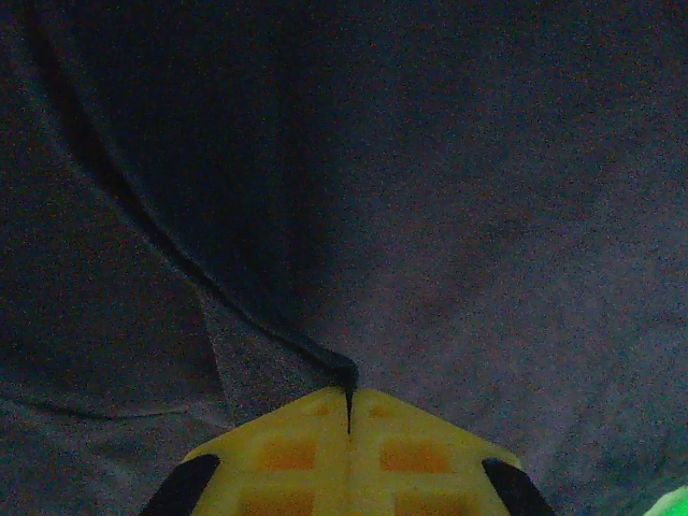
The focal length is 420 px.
Quick one: gripper-relative move to the black t-shirt at pixel (429,214), all three components in meters? No need to be exact. Answer: Right 0.03 m, up 0.02 m, forward 0.07 m
